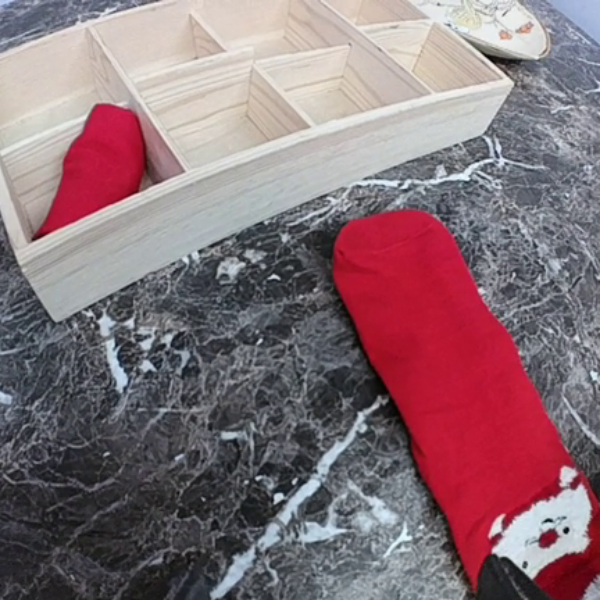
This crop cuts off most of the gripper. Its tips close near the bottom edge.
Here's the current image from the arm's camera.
Prompt: Which way is the tray at (x=249, y=188), left or right of the gripper jaws?
Response: left

Prompt: wrist camera: gripper needs up or down to point at the tray at (x=249, y=188)?
Response: up

Prompt: Given the gripper's current pointing direction, how far ahead of the fingertips is the tray at (x=249, y=188)? Answer in millimetres.
Response: 160

